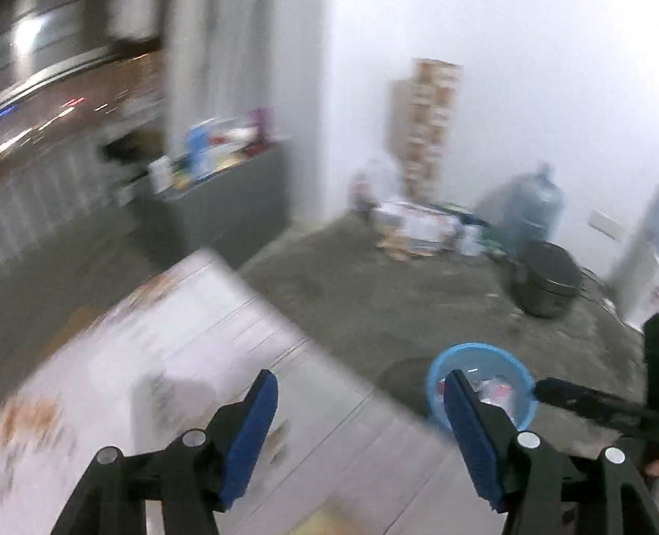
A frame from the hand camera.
Between the spot at 118,142 and the spot at 241,364, the one that comes first in depth is the spot at 241,364.
Between the spot at 435,185 and the spot at 442,506, the one that comes first in depth is the spot at 442,506.
Between the spot at 278,311 and the spot at 459,488, the one that comes first in depth is the spot at 459,488.
The picture puts the spot at 454,74 at a depth of 113.7cm.
The vector from the spot at 241,364 to the spot at 442,506 has a length of 25.2cm.
